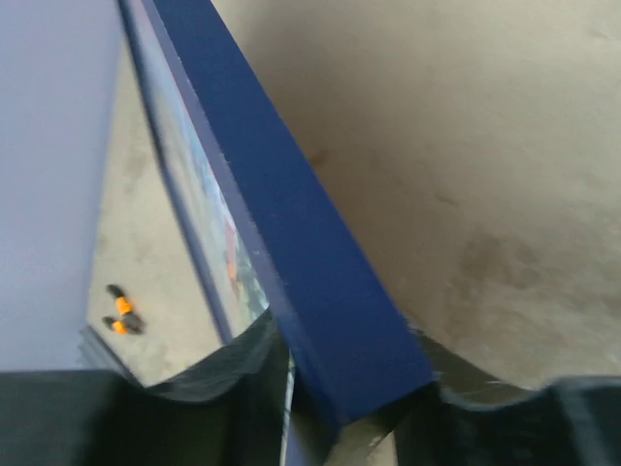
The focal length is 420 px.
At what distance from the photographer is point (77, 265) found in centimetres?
79.6

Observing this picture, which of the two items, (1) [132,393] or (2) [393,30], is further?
(2) [393,30]

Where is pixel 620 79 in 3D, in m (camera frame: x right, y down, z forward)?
(0.151, -0.075, 0.193)

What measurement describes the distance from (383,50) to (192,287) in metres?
0.330

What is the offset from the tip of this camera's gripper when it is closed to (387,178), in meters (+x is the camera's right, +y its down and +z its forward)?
(0.044, -0.067, 0.147)

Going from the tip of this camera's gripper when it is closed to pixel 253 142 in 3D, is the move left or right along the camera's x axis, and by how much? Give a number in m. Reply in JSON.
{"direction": "left", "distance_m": 0.026}

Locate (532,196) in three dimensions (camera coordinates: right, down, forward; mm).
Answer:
(121, -20, 221)

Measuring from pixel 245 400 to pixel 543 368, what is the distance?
0.646ft

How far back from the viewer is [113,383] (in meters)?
0.041

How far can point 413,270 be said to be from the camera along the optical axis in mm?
274

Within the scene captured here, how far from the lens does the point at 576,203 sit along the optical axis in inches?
8.03

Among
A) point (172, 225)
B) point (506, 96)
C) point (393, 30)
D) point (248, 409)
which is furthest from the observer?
point (172, 225)

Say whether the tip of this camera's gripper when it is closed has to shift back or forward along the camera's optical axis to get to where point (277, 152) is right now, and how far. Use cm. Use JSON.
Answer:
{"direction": "back", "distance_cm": 3.4}

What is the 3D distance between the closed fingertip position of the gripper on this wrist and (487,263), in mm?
129

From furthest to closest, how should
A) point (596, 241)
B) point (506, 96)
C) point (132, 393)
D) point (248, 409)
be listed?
1. point (506, 96)
2. point (596, 241)
3. point (248, 409)
4. point (132, 393)

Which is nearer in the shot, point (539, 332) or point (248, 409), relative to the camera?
point (248, 409)

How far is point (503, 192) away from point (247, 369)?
19.8 centimetres

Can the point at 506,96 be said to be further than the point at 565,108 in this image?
Yes

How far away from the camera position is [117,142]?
700 mm

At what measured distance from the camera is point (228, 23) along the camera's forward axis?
461mm

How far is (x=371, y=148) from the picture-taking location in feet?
1.008

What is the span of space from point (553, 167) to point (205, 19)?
0.181m

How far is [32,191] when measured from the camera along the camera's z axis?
0.731 metres

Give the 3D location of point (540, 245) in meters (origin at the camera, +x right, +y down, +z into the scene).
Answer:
(0.124, 0.006, 0.216)

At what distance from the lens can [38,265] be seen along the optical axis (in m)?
0.755
